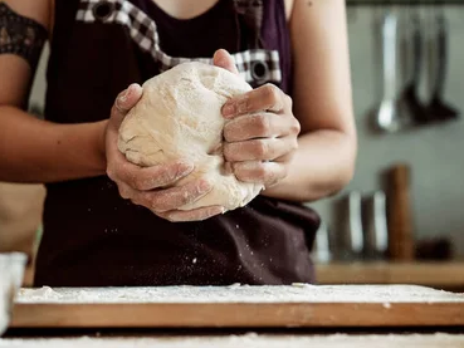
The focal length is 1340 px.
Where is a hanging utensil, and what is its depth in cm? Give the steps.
Pixel: (389, 78)
Edge pixels: (386, 131), (390, 11)
Apparent size = sqrt((390 - 386)**2 + (131 - 11)**2) = 120 px
Physical size ~ 29.2 cm
Depth = focal length * physical size / apparent size = 1340 * 29.2 / 120 = 326.1 cm
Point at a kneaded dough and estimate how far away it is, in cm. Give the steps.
Pixel: (187, 130)
Edge pixels: (160, 74), (228, 210)
Apparent size = sqrt((228 - 160)**2 + (210 - 74)**2) = 152 px
Physical size ~ 18.3 cm
Depth = focal length * physical size / apparent size = 1340 * 18.3 / 152 = 161.3 cm
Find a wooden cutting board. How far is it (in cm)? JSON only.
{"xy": [259, 308], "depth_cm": 137.5}
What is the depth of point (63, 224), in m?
1.758
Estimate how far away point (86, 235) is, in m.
1.729
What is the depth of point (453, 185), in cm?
325.8
